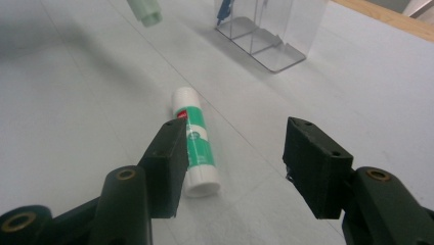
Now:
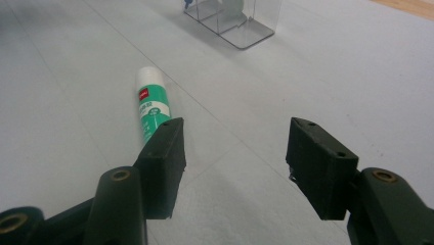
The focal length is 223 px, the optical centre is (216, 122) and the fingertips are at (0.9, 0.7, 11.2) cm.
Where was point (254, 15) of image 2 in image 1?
[287, 38]
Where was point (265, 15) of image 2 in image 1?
[297, 39]
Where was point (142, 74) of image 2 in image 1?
[180, 94]
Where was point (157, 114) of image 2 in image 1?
[196, 139]
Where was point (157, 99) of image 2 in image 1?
[196, 122]
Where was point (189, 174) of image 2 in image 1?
[225, 201]
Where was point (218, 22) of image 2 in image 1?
[251, 43]
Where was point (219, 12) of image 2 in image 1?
[251, 32]
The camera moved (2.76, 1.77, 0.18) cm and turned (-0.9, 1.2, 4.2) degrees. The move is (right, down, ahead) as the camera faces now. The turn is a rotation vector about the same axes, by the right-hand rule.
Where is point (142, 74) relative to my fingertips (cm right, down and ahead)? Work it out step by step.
In image 1: (180, 94)
Lens distortion: small
Corrected for the turn = (180, 94) rotated by (0.9, -1.2, -4.2) degrees = (173, 93)
Parallax in x = 173 - 142 = 31 px
Pixels from centre = 173 - 216 = -43 px
Depth = (focal length * move right - pixels from centre * move ahead) / parallax = (223 * 2.76 - (-43) * 0.18) / 31 = (615.48 - (-7.74)) / 31 = 623.22 / 31 = 20.1 cm
Right of the camera = (x - centre x) * depth / focal length = (142 - 216) * 20.1 / 223 = -6.7 cm
Down from the camera = (y - centre y) * depth / focal length = (74 - 122) * 20.1 / 223 = -4.3 cm
Offset = (right, down, depth) - fingertips = (-6.7, -4.3, 20.1) - (0.9, 0.7, 11.2) = (-7.6, -5.0, 8.9) cm
Between the fingers? no
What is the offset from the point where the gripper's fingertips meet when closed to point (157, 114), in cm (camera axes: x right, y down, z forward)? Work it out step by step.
In image 1: (196, 139)
Lens distortion: small
Corrected for the turn = (196, 139) rotated by (0.9, -1.2, -4.2) degrees = (192, 137)
Parallax in x = 192 - 157 = 35 px
Pixels from centre = 192 - 216 = -24 px
Depth = (focal length * move right - pixels from centre * move ahead) / parallax = (223 * 2.76 - (-24) * 0.18) / 35 = (615.48 - (-4.32)) / 35 = 619.8 / 35 = 17.7 cm
Right of the camera = (x - centre x) * depth / focal length = (157 - 216) * 17.7 / 223 = -4.7 cm
Down from the camera = (y - centre y) * depth / focal length = (114 - 122) * 17.7 / 223 = -0.6 cm
Offset = (right, down, depth) - fingertips = (-4.7, -0.6, 17.7) - (0.9, 0.7, 11.2) = (-5.6, -1.3, 6.5) cm
Between the fingers? no
